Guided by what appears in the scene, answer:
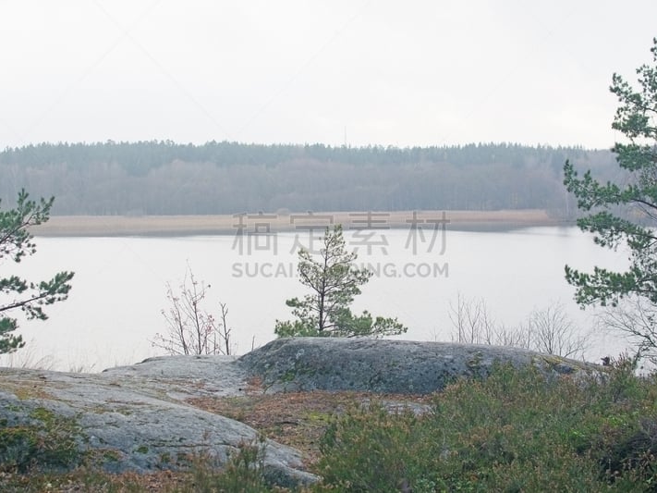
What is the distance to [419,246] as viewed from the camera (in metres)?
47.1

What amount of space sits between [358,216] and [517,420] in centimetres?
5834

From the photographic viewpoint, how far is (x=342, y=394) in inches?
291

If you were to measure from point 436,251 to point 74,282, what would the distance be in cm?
2368

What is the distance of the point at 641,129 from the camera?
1347 centimetres

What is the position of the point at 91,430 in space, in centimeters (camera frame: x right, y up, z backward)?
(-158, -123, -457)

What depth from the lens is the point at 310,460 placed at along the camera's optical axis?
4.89 meters

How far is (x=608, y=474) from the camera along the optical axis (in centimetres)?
383

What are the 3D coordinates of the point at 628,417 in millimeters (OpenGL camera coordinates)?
(1884, -1072, -4234)

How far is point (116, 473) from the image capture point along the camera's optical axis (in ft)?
13.8

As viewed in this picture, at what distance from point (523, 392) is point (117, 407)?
3139mm

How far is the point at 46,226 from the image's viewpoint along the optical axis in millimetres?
65154

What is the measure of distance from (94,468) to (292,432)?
6.99ft

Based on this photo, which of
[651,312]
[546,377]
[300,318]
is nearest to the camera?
[546,377]

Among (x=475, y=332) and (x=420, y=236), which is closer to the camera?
(x=475, y=332)

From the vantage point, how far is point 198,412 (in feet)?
17.3

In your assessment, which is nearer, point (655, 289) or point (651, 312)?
point (655, 289)

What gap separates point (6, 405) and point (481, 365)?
491 centimetres

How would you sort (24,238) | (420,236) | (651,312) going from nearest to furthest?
1. (24,238)
2. (651,312)
3. (420,236)

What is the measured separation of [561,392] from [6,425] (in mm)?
3944

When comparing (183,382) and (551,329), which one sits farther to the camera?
(551,329)

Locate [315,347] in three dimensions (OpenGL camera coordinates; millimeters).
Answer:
(-160, -1246, -8418)

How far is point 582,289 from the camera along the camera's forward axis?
43.1 feet
